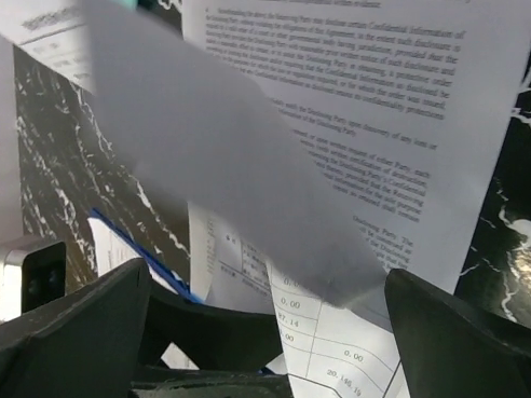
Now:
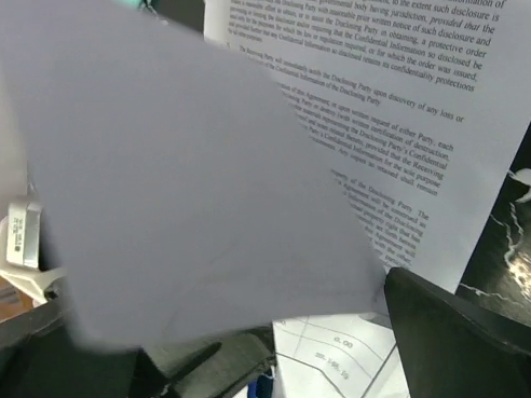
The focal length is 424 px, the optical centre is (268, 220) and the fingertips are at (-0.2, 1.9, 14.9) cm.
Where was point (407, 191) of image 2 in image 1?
[390, 219]
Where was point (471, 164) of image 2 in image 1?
[448, 190]
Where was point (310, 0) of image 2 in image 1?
[280, 37]
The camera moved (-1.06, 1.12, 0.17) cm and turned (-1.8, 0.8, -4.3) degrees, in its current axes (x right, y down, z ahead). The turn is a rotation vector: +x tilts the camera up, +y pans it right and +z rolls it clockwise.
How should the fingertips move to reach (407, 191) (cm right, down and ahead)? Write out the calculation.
In image 1: (390, 219)
Lens distortion: small
Corrected for the turn = (390, 219) rotated by (1.8, -0.8, 4.3) degrees = (384, 215)
Disparity in y = 215 - 191 = 24 px
Pixels from centre = 215 - 220 = -5 px
Depth = (focal length * move down - pixels from centre * move ahead) / disparity = (424 * 1.12 - (-5) * 0.17) / 24 = (474.88 - (-0.85)) / 24 = 475.73 / 24 = 19.8 cm
Right of the camera = (x - centre x) * depth / focal length = (407 - 268) * 19.8 / 424 = 6.5 cm
Down from the camera = (y - centre y) * depth / focal length = (191 - 220) * 19.8 / 424 = -1.4 cm
Offset = (right, down, depth) - fingertips = (6.5, -1.4, 19.8) - (-0.2, 1.9, 14.9) = (6.7, -3.3, 4.9) cm
Between the fingers? no
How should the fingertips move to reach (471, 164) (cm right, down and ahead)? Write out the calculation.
In image 1: (448, 190)
Lens distortion: small
Corrected for the turn = (448, 190) rotated by (1.8, -0.8, 4.3) degrees = (444, 190)
Disparity in x = 444 - 471 = -27 px
Pixels from centre = 444 - 268 = 176 px
Depth = (focal length * move right - pixels from centre * move ahead) / disparity = (424 * (-1.06) - 176 * 0.17) / (-27) = (-449.44 - 29.92) / (-27) = -479.36 / (-27) = 17.8 cm
Right of the camera = (x - centre x) * depth / focal length = (471 - 268) * 17.8 / 424 = 8.5 cm
Down from the camera = (y - centre y) * depth / focal length = (164 - 220) * 17.8 / 424 = -2.4 cm
Offset = (right, down, depth) - fingertips = (8.5, -2.4, 17.8) - (-0.2, 1.9, 14.9) = (8.7, -4.3, 2.9) cm
Between the fingers? no
